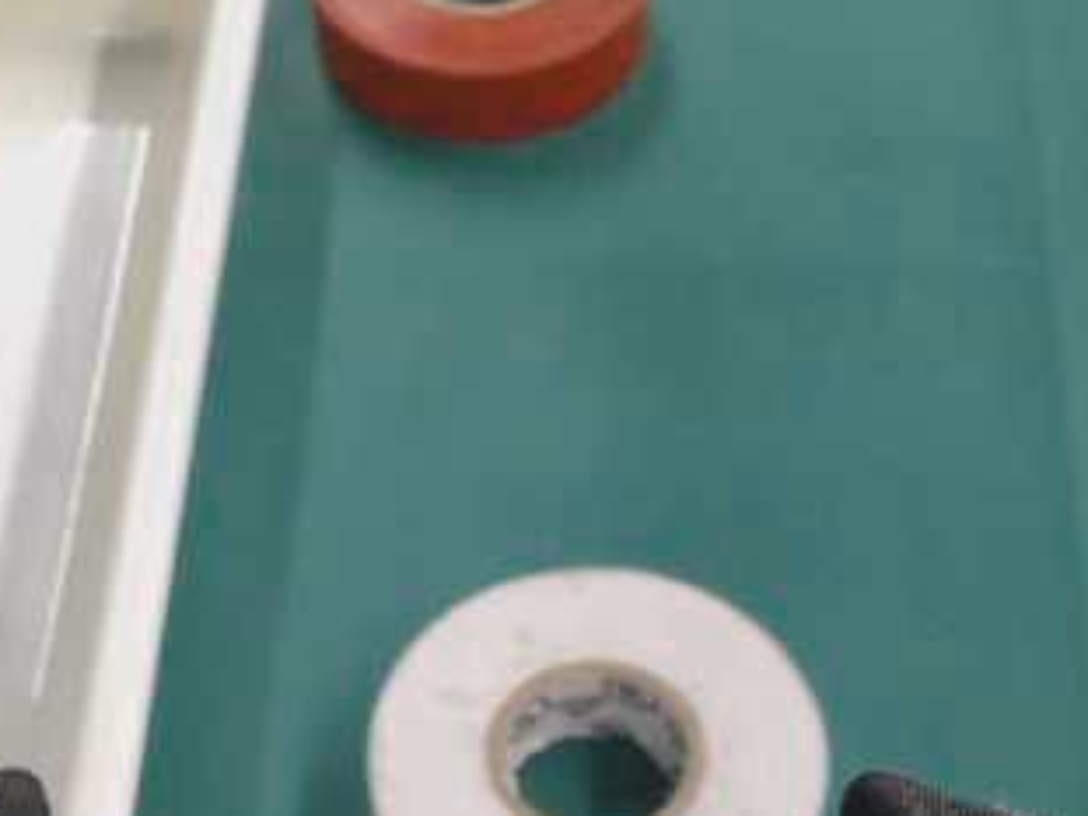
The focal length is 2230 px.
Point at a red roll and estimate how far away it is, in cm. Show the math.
Location: (470, 26)
Endpoints: (320, 28), (648, 28)
Apparent size = 648 - 320 = 328 px
True size ~ 7.0 cm
Distance from the camera = focal length * true size / apparent size = 2230 * 7.0 / 328 = 47.6 cm
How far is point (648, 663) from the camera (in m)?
0.38
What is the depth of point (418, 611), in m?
0.41
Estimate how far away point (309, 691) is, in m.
0.40
